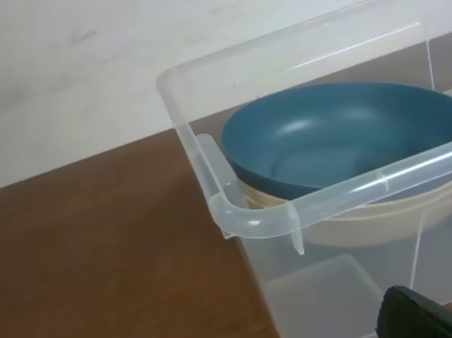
Q: how far left-right is the container seen at (337, 196) relative to the hand
[inches] Format: JSON Use signs: + is left.
A: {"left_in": -2.6}
Q: how much to nudge the hand left or right for the blue bowl seen at (337, 139)
[inches] Format: JSON Count left as positive.
A: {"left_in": -5.9}
Q: depth of the blue bowl seen at (337, 139)
[inches] Format: JSON
A: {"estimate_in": 16.2}
Q: The container seen at (337, 196): still ahead of the fingertips after they advance 1 inch in the direction they face? Format: JSON
A: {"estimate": true}
